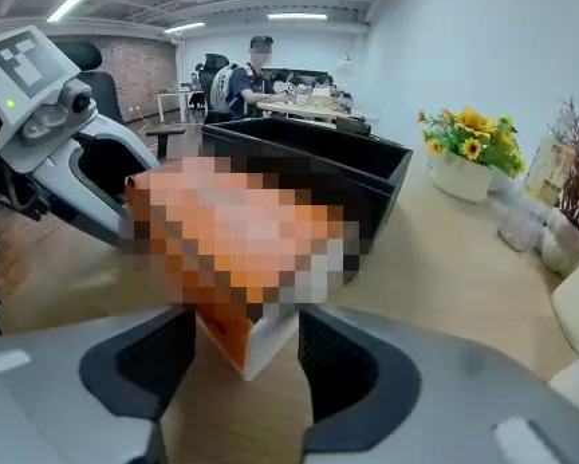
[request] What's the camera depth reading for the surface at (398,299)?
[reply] about 17 centimetres
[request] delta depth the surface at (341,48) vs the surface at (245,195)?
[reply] about 328 centimetres
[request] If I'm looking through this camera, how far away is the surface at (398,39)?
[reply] about 179 centimetres
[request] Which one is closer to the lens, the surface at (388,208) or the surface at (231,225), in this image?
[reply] the surface at (231,225)
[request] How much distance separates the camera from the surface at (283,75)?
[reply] about 317 centimetres
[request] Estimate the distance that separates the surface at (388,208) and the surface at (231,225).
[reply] about 11 centimetres
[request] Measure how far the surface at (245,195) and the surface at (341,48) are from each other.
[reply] about 527 centimetres
